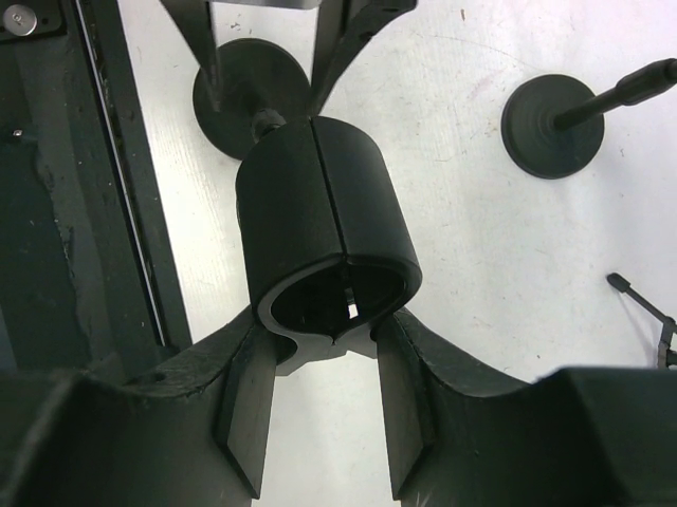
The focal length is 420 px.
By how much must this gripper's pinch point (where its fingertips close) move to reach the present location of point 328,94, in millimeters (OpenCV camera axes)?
(-2, -118, 112)

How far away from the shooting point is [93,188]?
1.337 feet

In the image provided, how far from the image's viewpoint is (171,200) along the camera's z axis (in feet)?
1.358

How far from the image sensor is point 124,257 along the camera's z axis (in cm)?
41.1

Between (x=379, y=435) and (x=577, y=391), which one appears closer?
(x=577, y=391)

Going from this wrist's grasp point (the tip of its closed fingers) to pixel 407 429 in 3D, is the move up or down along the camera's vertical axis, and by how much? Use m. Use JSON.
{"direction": "down", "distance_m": 0.019}

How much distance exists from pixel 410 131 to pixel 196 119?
219mm

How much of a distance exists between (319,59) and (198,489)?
240 millimetres

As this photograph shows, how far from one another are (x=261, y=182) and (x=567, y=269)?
1.443ft

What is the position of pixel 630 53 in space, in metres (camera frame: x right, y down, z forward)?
(0.326, -0.220, 0.455)

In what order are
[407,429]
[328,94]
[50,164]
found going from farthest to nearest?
[50,164], [328,94], [407,429]

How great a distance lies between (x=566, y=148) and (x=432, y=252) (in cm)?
17.9

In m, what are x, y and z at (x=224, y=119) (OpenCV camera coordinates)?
(-0.108, -0.128, 0.403)

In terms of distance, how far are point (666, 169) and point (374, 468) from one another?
1.504 ft

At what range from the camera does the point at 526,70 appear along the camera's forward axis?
445mm

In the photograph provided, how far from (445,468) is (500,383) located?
0.017 meters

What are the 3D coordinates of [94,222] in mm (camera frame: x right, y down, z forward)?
(-238, -29, 407)

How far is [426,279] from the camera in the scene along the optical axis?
0.436 meters

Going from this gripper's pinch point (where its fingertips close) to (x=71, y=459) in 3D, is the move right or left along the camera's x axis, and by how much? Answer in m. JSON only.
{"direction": "left", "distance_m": 0.021}

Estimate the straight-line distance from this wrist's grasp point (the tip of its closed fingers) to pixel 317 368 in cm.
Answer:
29.5

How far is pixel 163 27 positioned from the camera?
0.413 metres

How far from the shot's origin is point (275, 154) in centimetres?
10.5

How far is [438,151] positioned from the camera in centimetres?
43.7

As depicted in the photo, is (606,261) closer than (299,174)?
No

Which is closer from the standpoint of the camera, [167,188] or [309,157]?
[309,157]

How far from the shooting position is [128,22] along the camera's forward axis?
410mm

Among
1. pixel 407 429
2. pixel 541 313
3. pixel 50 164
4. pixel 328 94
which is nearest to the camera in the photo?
pixel 407 429
